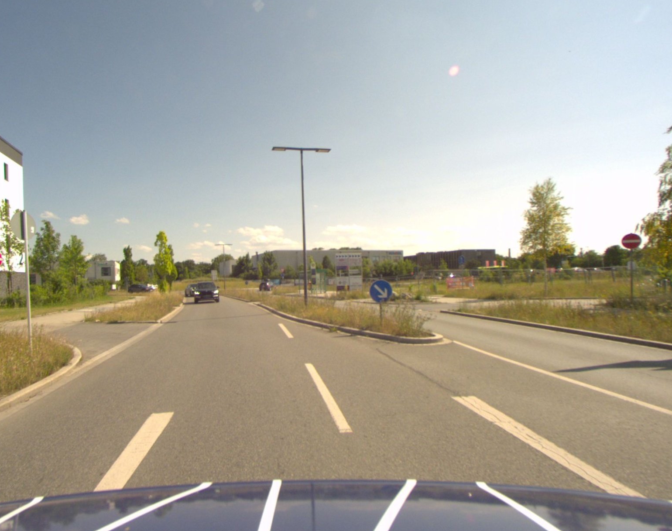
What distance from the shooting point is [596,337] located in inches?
415

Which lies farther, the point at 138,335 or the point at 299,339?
the point at 138,335

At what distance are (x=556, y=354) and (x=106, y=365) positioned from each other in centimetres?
903

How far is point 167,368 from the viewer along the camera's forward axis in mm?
7066

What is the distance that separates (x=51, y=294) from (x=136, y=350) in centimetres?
2045

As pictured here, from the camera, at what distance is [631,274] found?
47.2m

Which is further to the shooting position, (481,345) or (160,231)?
(160,231)

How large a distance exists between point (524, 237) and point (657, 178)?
27.6 feet

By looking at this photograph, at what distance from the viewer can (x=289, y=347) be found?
29.3 ft

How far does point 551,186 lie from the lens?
24676mm

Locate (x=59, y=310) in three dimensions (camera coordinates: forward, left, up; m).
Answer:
(20.12, 15.69, -2.48)

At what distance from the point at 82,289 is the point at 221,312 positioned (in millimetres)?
19779

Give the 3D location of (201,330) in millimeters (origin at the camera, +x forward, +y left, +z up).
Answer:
(12237, 4430, -2109)

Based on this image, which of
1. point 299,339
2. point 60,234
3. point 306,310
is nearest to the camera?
point 299,339

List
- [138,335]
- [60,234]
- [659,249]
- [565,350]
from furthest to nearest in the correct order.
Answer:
1. [60,234]
2. [659,249]
3. [138,335]
4. [565,350]

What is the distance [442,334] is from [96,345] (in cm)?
917

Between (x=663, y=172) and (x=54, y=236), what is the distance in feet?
121

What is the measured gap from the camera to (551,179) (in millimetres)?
24844

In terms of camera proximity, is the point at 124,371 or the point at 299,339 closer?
the point at 124,371

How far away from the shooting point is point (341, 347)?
29.6 feet

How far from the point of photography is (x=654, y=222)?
1754 centimetres

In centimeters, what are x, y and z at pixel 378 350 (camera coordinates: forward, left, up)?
(856, -79, -180)

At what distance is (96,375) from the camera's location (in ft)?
21.5
